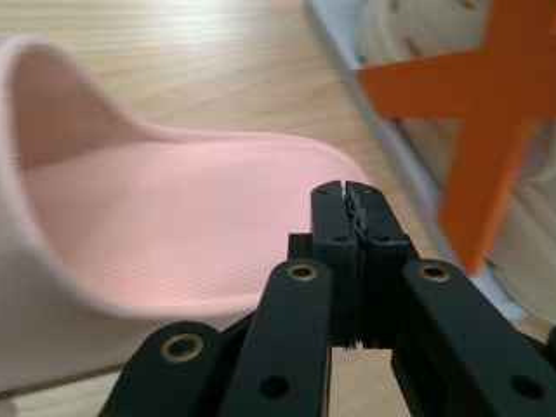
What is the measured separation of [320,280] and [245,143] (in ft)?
0.477

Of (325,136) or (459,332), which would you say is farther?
(325,136)

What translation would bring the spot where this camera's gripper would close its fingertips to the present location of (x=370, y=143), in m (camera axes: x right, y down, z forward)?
(0.041, -0.043, 0.125)

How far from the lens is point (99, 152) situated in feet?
0.595

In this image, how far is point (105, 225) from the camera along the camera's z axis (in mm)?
170

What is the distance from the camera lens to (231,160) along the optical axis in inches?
7.86

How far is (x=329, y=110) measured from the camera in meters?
0.237

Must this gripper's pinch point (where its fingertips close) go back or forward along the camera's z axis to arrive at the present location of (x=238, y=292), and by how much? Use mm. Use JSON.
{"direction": "forward", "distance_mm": 64}

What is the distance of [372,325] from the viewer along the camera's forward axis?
85mm

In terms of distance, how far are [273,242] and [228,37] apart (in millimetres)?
137

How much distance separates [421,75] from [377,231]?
14.3 cm

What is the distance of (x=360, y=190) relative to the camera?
0.369 feet

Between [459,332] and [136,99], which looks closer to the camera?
[459,332]

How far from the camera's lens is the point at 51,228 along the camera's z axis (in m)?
0.163

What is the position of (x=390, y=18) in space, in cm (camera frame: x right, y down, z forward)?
(6.9, -11.7, 22.7)

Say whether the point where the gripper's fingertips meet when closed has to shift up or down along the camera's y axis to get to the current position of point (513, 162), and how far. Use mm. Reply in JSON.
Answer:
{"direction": "up", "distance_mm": 23}

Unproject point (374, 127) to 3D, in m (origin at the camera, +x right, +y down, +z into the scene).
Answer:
(0.062, -0.051, 0.236)

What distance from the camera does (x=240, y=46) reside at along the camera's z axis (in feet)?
0.784

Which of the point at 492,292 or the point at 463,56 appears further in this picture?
the point at 492,292

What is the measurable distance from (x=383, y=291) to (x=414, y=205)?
152mm

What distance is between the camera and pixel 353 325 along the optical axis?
8.5cm

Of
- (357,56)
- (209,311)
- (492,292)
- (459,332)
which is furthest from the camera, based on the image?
(357,56)

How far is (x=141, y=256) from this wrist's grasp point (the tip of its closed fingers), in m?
0.100

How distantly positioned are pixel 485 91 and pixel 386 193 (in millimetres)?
79

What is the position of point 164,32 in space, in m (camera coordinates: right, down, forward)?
(-0.067, -0.104, 0.227)

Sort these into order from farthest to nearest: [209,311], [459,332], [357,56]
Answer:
[357,56]
[209,311]
[459,332]

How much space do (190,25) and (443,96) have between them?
0.156 m
